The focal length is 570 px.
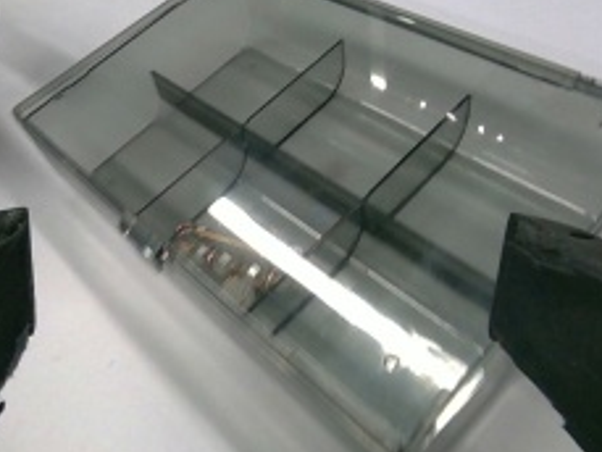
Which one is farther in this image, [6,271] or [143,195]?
[143,195]

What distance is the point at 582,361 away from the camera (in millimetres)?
84

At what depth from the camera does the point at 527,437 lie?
17.5 centimetres

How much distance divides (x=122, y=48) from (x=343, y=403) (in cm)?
16.0

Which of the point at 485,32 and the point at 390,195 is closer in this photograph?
the point at 390,195

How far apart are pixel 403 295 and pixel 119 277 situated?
0.107 meters

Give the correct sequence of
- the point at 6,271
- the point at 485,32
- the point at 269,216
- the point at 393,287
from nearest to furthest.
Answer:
the point at 6,271
the point at 393,287
the point at 269,216
the point at 485,32

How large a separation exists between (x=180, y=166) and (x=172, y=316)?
0.231 feet

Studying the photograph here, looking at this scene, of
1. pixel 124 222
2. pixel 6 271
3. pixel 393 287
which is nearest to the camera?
pixel 6 271

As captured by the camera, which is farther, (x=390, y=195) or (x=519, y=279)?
(x=390, y=195)

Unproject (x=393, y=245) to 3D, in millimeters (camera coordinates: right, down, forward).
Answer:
(31, 7, 211)

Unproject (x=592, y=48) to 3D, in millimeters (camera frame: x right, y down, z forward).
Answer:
(119, -74, 256)

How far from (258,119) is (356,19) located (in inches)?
2.11

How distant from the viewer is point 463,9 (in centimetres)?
28.1

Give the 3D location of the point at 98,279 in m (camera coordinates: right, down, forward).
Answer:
(-0.081, 0.022, 0.220)

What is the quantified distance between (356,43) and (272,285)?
105mm

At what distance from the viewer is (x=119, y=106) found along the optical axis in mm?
240

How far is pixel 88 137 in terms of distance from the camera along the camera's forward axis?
0.236 metres

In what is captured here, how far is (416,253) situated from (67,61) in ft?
0.731

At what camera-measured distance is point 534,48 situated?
0.260 m

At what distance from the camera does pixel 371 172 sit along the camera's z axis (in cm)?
23.1

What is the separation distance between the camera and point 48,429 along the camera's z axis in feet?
0.619

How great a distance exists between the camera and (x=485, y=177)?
223mm
